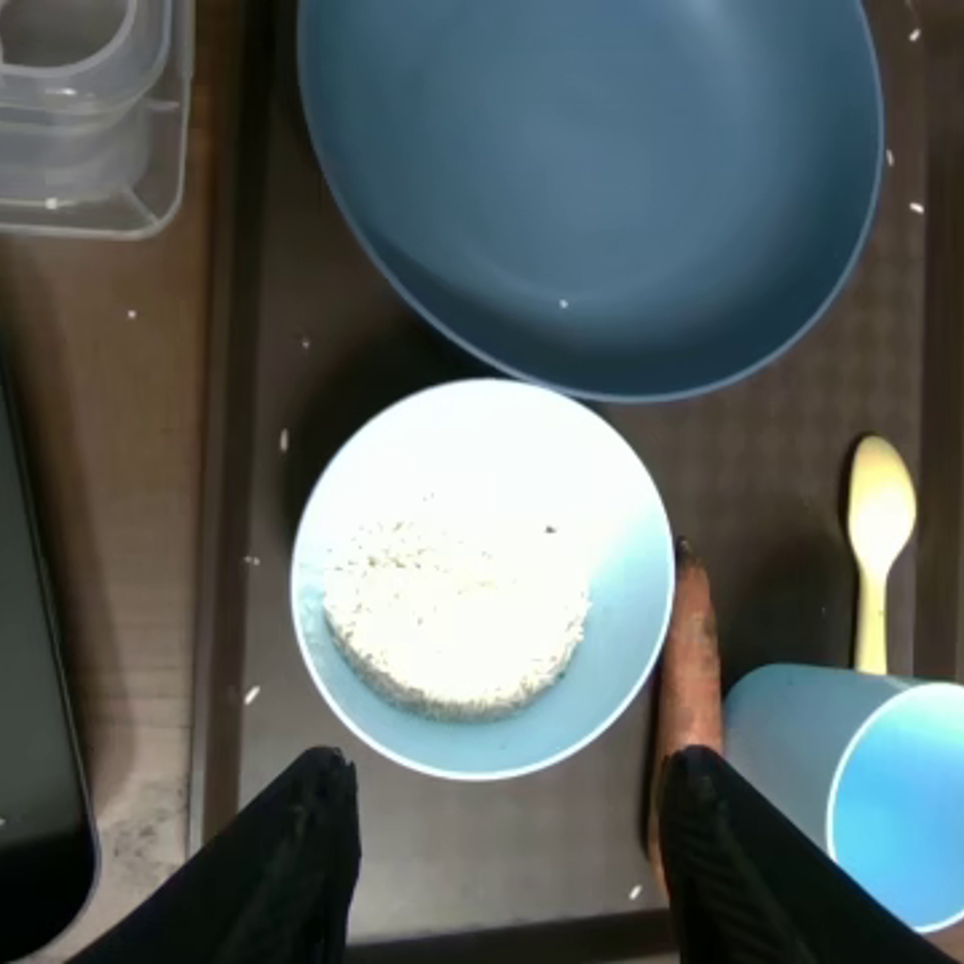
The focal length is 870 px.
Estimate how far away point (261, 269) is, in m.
0.28
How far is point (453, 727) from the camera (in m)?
0.28
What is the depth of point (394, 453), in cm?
28.0
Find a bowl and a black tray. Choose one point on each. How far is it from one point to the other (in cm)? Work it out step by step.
Bowl: at (486, 445), depth ≈ 29.0 cm
Black tray: at (504, 879), depth ≈ 31.0 cm
Offset in the image plane ≈ 15.4 cm
Depth offset = 31.0 - 29.0 = 2.0 cm
Total distance = sqrt(offset in the image plane^2 + depth offset^2) = sqrt(15.4^2 + 2.0^2) = 15.5 cm
